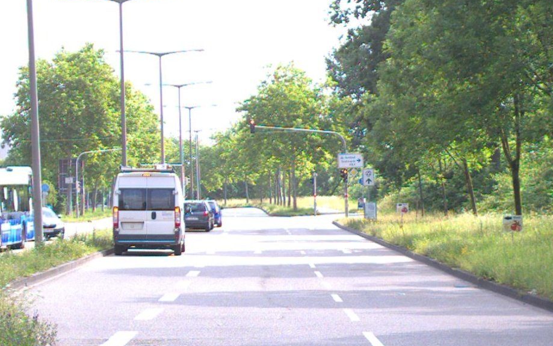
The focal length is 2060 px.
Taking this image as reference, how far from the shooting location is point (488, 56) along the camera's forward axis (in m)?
54.9

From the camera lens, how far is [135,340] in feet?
77.7

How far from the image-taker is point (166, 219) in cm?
6206

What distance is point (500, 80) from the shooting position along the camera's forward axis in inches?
2208

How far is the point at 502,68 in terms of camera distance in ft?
179

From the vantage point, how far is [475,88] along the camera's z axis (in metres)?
59.1

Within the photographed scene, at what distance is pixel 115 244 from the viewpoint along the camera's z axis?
60.6 meters
